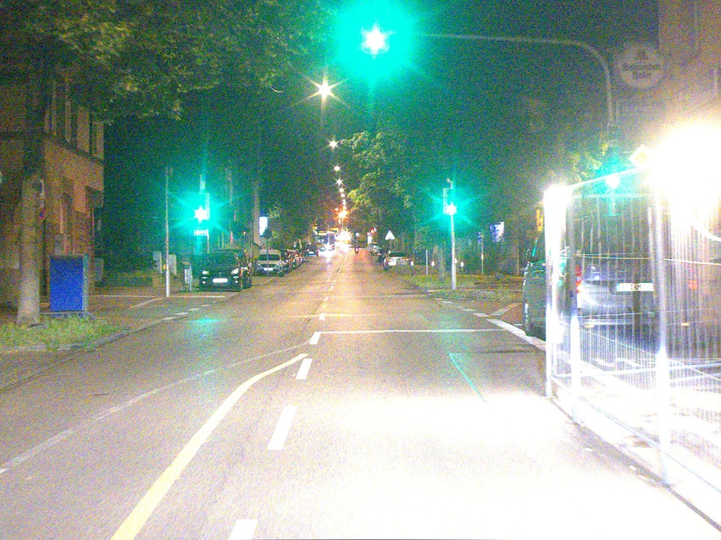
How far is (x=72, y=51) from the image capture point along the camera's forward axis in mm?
24829

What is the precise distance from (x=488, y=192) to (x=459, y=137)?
176 inches

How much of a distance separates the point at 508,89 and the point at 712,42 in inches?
1180

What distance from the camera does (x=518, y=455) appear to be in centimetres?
1128

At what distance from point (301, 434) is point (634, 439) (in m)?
2.67

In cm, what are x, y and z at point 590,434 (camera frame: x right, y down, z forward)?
(187, 133, 1259)

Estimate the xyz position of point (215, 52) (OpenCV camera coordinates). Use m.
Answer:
(-2.49, -3.70, 26.40)

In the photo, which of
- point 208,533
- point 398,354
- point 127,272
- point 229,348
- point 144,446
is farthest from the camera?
point 127,272

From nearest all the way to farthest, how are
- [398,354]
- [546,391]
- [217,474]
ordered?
[217,474] < [546,391] < [398,354]

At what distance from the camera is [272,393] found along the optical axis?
16038mm

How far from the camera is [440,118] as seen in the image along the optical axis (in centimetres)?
5733

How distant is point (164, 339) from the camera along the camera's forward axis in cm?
2697

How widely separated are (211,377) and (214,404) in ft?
10.6

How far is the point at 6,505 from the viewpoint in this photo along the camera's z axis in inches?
369

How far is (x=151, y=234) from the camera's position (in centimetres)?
7659

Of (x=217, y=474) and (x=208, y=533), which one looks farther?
(x=217, y=474)

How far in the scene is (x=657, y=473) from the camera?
1028 centimetres

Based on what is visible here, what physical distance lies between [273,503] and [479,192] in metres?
51.8

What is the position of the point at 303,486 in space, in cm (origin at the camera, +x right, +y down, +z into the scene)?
(-37, 137, 981)

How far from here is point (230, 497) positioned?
9385 mm

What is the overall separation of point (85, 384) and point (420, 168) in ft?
134

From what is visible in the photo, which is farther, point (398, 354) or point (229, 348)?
point (229, 348)

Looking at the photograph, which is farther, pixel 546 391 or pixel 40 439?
pixel 546 391
